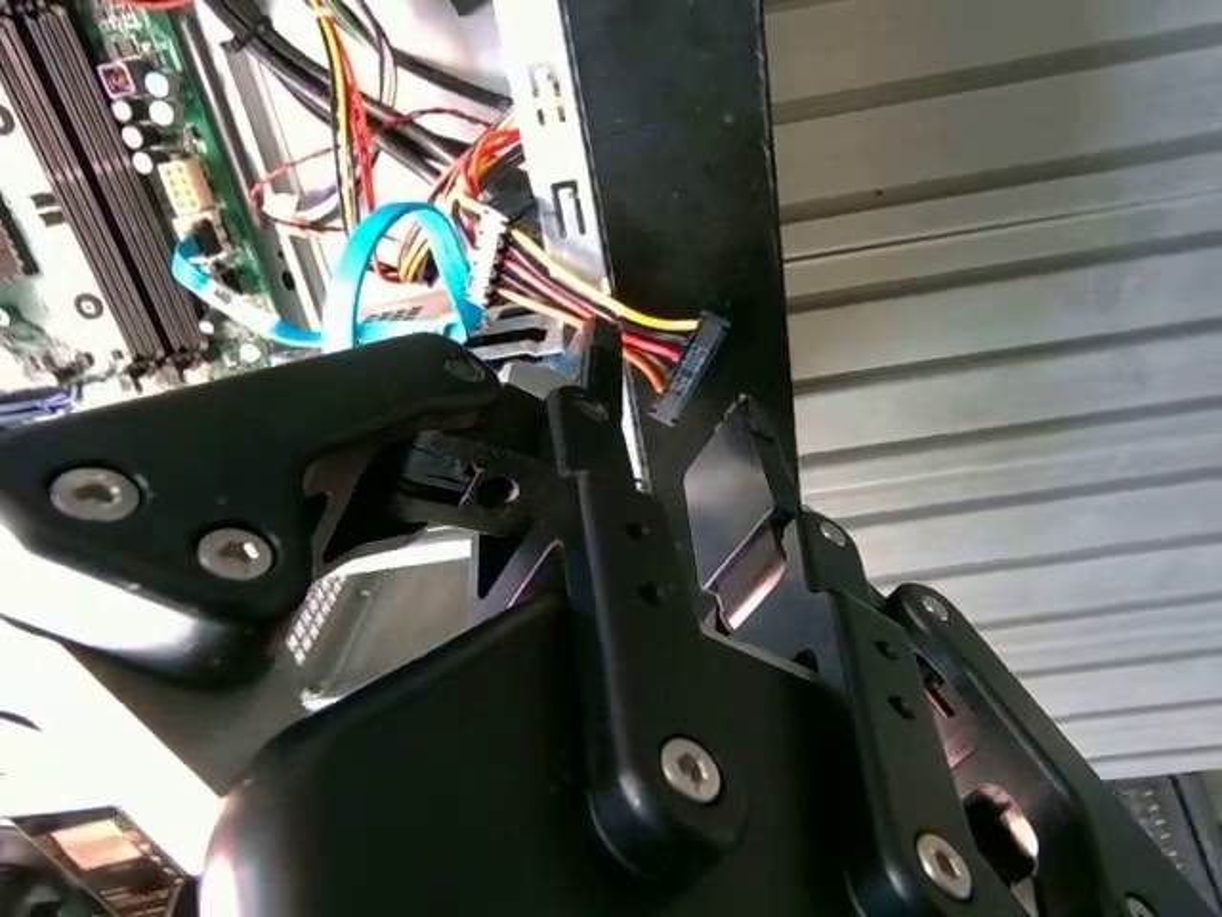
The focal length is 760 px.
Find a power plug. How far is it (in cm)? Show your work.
Location: (676, 371)
Endpoints: (662, 421), (719, 317)
Size in pixels = sqrt((719 - 662)**2 + (421 - 317)**2) = 119 px
Actual size ~ 2.4 cm
Distance from the camera = focal length * actual size / size in pixels = 760 * 2.4 / 119 = 15.3 cm
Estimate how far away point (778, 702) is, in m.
0.087
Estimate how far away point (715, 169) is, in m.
0.146
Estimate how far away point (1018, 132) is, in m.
0.302
